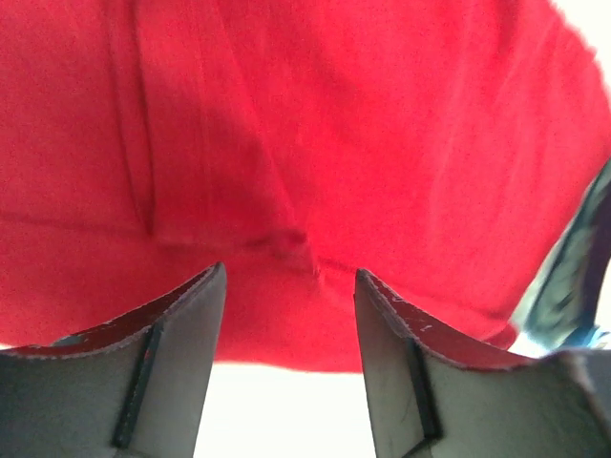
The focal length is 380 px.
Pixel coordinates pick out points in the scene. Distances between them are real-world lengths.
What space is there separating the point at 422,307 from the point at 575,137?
255 millimetres

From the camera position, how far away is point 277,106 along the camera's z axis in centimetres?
18.4

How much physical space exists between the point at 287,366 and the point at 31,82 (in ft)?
0.723

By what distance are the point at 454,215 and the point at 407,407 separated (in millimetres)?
274

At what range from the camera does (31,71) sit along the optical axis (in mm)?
129

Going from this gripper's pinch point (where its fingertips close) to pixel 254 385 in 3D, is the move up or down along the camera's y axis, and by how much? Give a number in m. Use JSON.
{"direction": "down", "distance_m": 0.089}

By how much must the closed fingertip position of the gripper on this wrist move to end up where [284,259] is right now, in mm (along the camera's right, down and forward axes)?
(-6, -1, 75)

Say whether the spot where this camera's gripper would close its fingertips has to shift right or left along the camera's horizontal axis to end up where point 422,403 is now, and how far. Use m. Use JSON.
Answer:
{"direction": "right", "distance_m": 0.026}

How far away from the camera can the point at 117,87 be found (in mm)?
144

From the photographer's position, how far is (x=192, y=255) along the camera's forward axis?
7.49 inches

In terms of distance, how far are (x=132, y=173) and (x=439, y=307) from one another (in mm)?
308

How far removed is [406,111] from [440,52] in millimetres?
40

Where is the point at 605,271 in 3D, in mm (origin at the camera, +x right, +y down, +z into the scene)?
(385, 51, 471)

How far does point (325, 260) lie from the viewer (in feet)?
0.816

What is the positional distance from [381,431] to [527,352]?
2.013 ft

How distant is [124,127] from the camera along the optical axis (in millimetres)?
151

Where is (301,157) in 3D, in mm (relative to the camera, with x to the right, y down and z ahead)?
(-2, -40, 205)

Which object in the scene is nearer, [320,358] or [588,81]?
[320,358]

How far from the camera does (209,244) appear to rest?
19.3 cm

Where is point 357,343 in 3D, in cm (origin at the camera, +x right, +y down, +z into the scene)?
(4.4, 9.1, 30.5)

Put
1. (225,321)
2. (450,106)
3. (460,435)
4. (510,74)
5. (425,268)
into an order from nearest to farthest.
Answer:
(460,435) → (225,321) → (450,106) → (510,74) → (425,268)

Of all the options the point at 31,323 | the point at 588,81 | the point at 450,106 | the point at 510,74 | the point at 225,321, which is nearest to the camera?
the point at 31,323

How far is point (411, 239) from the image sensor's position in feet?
0.969

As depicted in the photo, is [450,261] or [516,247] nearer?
[450,261]

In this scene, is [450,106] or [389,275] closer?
[450,106]

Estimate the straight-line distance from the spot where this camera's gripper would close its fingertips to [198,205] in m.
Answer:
0.063

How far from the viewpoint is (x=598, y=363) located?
32 mm
